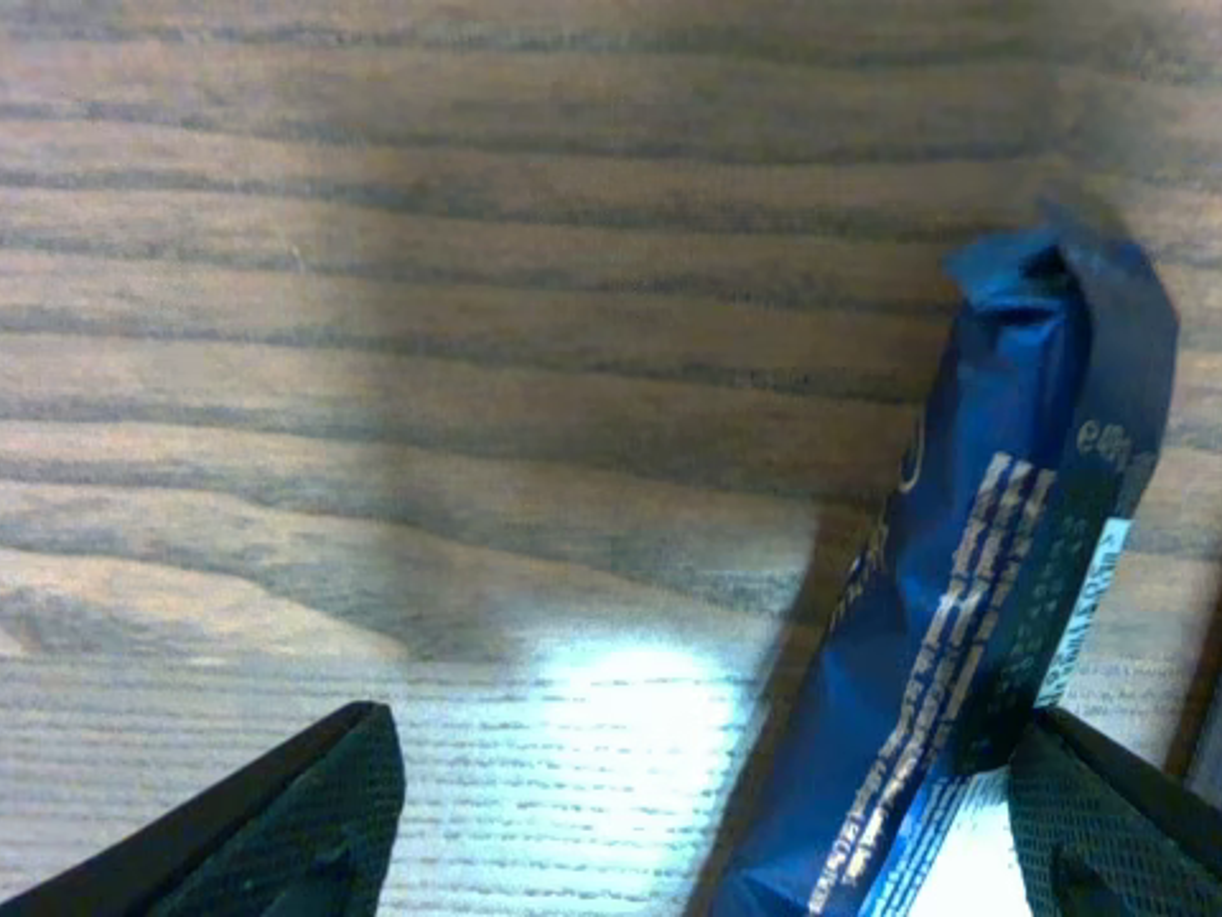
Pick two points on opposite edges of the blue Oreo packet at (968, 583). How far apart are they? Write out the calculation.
Actual size ≈ 2.6 cm
Endpoints: (867, 546), (1084, 627)
Apparent size = √((1084 − 867)² + (627 − 546)²) = 232 px
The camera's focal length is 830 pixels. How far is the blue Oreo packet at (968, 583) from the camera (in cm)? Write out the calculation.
Distance = focal length × actual size ÷ apparent size = 830 × 2.6 ÷ 232 = 9.3 cm
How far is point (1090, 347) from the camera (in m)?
0.09
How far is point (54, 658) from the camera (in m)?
0.13
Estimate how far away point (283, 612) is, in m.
0.12
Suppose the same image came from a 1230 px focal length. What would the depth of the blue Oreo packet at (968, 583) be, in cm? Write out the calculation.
Distance = focal length × actual size ÷ apparent size = 1230 × 2.6 ÷ 232 = 13.8 cm
